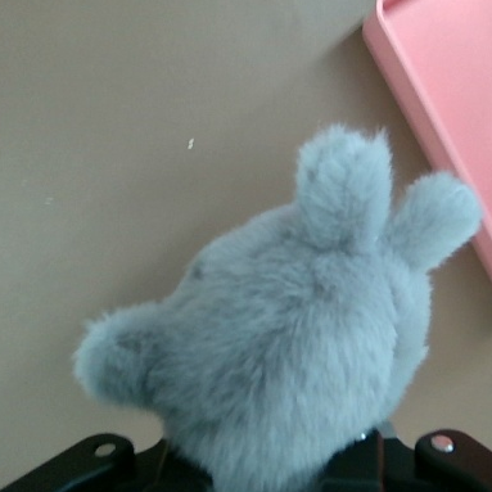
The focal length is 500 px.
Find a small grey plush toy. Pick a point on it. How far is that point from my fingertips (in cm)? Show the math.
Where the fingertips would meet: pixel (287, 393), depth ≈ 16.4 cm
Small grey plush toy: pixel (284, 348), depth ≈ 10.4 cm
Forward = object depth - fingertip depth = 10.4 - 16.4 = -6.0 cm
Right of the fingertips ≈ 0.3 cm
Down from the fingertips ≈ -3.1 cm
Total distance = √(forward² + right² + down²) = √((-6.0)² + 0.3² + (-3.1)²) = 6.8 cm
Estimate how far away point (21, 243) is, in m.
0.433
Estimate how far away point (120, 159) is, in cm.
42.7
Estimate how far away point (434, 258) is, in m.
0.133
